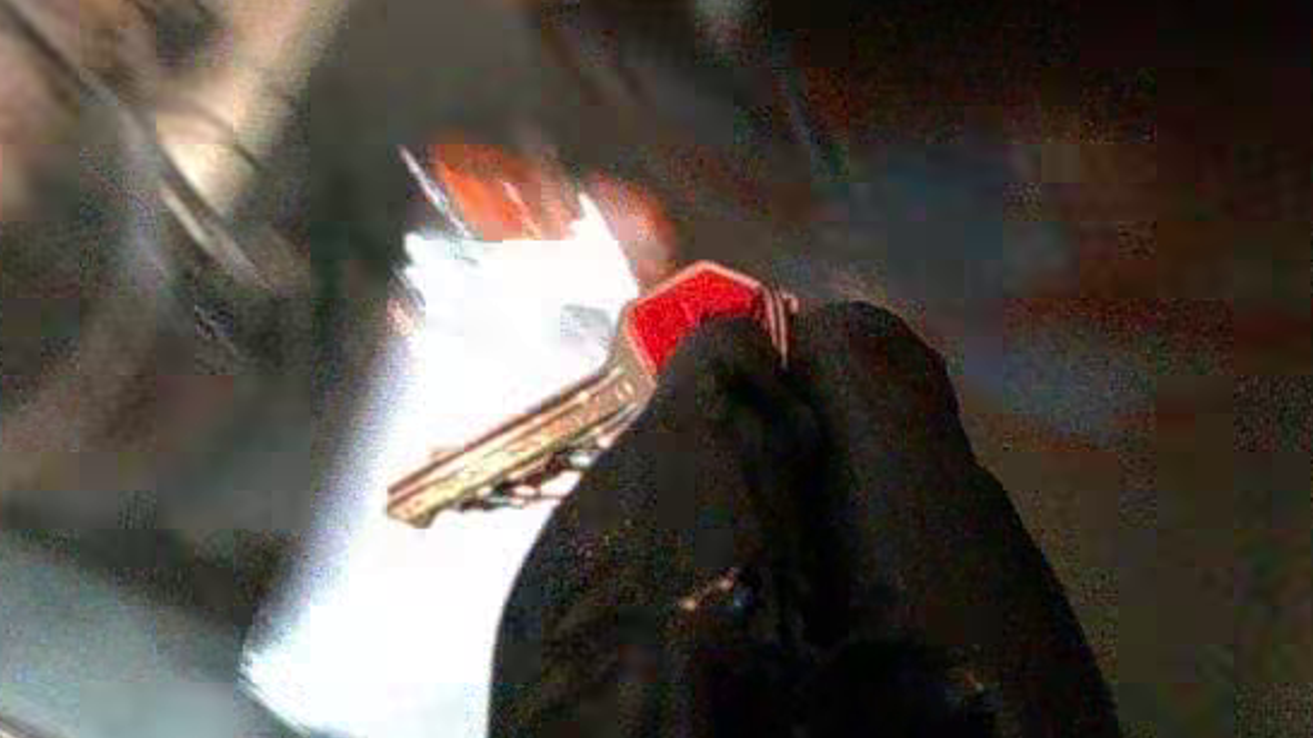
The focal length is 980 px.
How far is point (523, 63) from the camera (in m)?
0.233
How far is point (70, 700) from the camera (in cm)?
19.1
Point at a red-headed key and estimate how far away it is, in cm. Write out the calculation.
Location: (585, 414)
Edges: (389, 489), (772, 292)
Size in pixels = sqrt((772 - 389)^2 + (489 - 292)^2) = 431 px
True size: about 5.2 cm
Distance = focal length * true size / size in pixels = 980 * 5.2 / 431 = 11.8 cm
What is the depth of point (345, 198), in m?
0.231
